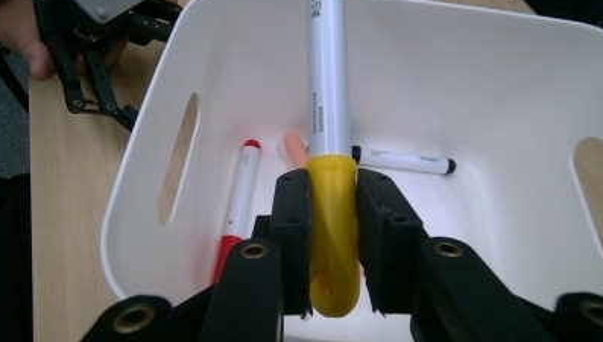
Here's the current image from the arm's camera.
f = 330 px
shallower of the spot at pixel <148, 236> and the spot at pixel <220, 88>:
the spot at pixel <148, 236>
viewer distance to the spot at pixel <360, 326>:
10in
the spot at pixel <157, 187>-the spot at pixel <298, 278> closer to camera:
the spot at pixel <298, 278>
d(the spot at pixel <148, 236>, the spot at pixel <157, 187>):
1in
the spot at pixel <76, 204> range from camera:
11in
